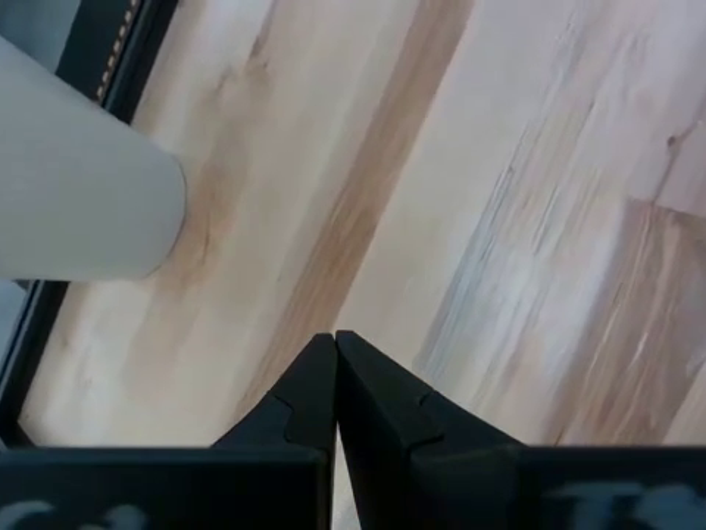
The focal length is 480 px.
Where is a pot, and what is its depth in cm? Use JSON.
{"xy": [58, 199], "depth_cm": 22.8}
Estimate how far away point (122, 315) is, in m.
0.326
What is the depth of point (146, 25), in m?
0.344
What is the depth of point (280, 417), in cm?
6.5
